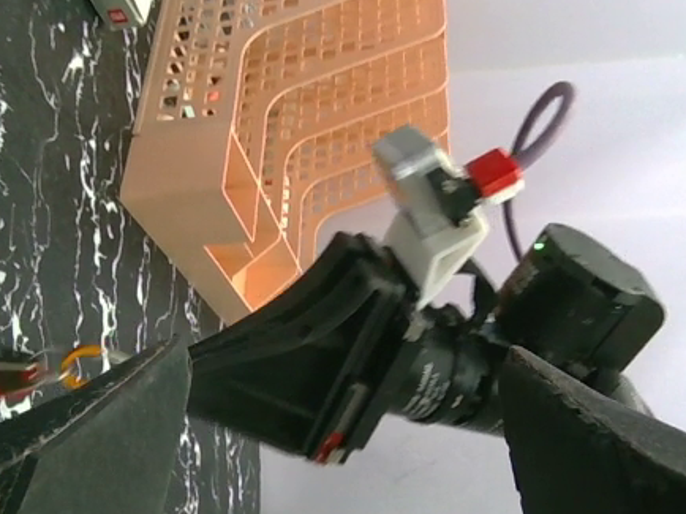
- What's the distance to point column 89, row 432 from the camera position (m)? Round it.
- Point column 89, row 432 sits about 0.09 meters away.
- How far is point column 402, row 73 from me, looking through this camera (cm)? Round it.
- Approximately 73 centimeters.
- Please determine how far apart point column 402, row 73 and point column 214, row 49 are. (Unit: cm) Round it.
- ~25 centimeters
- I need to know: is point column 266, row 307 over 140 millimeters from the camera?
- yes
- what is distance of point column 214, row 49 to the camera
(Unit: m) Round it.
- Its depth is about 0.57 meters.
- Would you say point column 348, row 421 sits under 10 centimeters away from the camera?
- no
